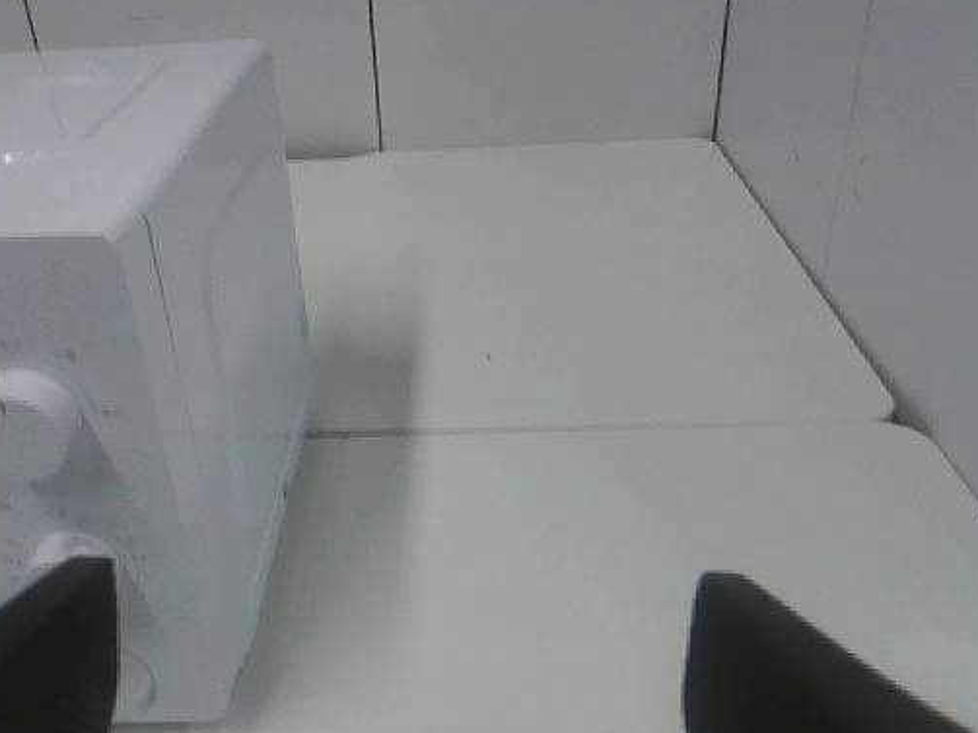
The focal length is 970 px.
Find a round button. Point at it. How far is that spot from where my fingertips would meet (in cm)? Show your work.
Where the fingertips would meet: at (414, 630), depth ≈ 12.0 cm
Round button: at (26, 418), depth ≈ 34.3 cm
Forward = object depth - fingertip depth = 34.3 - 12.0 = 22.3 cm
Right of the fingertips ≈ -13.6 cm
Down from the fingertips ≈ -1.7 cm
Straight-line distance = √(forward² + right² + down²) = √(22.3² + (-13.6)² + (-1.7)²) = 26.2 cm
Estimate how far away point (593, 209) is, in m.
0.952
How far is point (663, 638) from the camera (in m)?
0.485
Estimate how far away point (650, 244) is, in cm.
87.5
